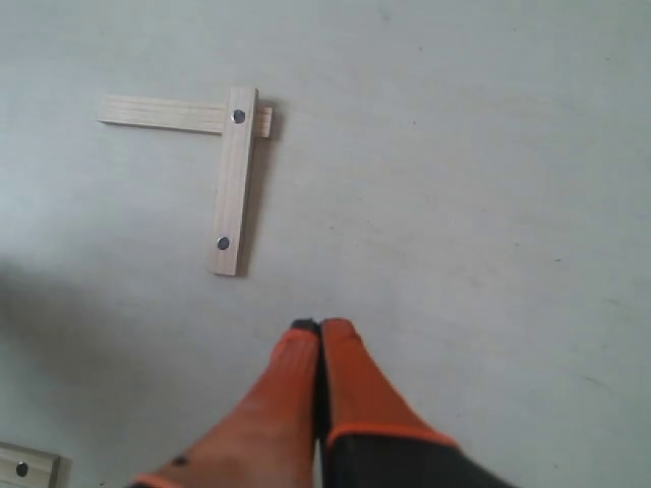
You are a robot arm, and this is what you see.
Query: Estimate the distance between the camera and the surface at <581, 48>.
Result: 281 mm
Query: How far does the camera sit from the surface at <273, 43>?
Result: 309 mm
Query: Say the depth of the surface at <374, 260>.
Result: 279 mm
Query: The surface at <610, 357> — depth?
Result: 254 mm
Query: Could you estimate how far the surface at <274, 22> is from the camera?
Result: 311 mm
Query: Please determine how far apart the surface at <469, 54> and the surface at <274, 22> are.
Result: 119 mm
